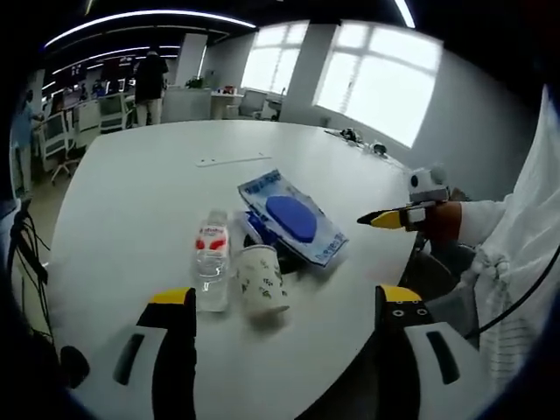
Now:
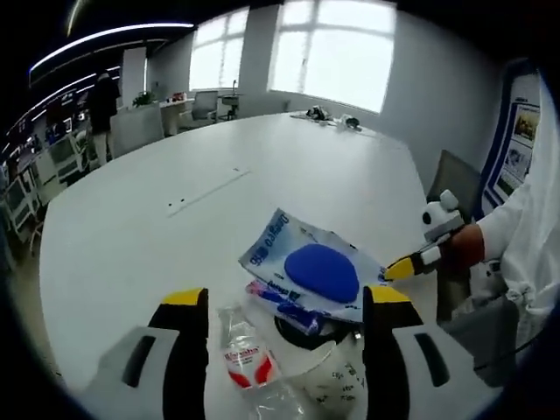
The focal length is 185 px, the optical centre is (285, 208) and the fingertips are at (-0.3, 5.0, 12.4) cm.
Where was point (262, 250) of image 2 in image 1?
[255, 187]
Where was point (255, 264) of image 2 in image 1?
[247, 193]
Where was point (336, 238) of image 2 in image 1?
[311, 201]
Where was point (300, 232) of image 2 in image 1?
[286, 189]
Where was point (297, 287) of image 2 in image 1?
[269, 215]
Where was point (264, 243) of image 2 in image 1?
[258, 184]
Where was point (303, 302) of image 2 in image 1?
[268, 224]
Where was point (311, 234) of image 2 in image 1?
[293, 193]
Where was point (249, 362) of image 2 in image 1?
[212, 236]
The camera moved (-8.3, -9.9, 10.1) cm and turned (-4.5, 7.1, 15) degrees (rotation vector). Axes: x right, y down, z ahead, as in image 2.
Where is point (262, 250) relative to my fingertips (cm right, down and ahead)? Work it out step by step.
Same point in image 1: (255, 187)
Lens distortion: small
Without the rotation = (255, 187) rotated by (4.5, -7.1, -15) degrees = (224, 183)
Disparity in y = 183 - 250 = -67 px
Pixels from centre = 183 - 208 = -25 px
Depth = (focal length * move down - pixels from centre * move ahead) / disparity = (185 * (-9.9) - (-25) * 10.1) / (-67) = (-1831.5 - (-252.5)) / (-67) = -1579 / (-67) = 23.6 cm
Right of the camera = (x - centre x) * depth / focal length = (262 - 285) * 23.6 / 185 = -2.9 cm
Down from the camera = (y - centre y) * depth / focal length = (250 - 208) * 23.6 / 185 = 5.4 cm
Offset = (right, down, depth) - fingertips = (-2.9, 5.4, 23.6) - (-0.3, 5.0, 12.4) = (-2.6, 0.4, 11.2) cm
Would closing now pinch that exact spot? no
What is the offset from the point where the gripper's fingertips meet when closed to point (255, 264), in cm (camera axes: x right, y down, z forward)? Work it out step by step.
Same point in image 1: (247, 193)
Lens distortion: small
Without the rotation = (247, 193) rotated by (4.5, -7.1, -15) degrees = (218, 192)
Disparity in y = 192 - 264 = -72 px
Pixels from centre = 192 - 208 = -16 px
Depth = (focal length * move down - pixels from centre * move ahead) / disparity = (185 * (-9.9) - (-16) * 10.1) / (-72) = (-1831.5 - (-161.6)) / (-72) = -1669.9 / (-72) = 23.2 cm
Right of the camera: about -4.0 cm
Down from the camera: about 7.3 cm
Offset = (right, down, depth) - fingertips = (-4.0, 7.3, 23.2) - (-0.3, 5.0, 12.4) = (-3.7, 2.3, 10.8) cm
Would closing now pinch that exact spot? no
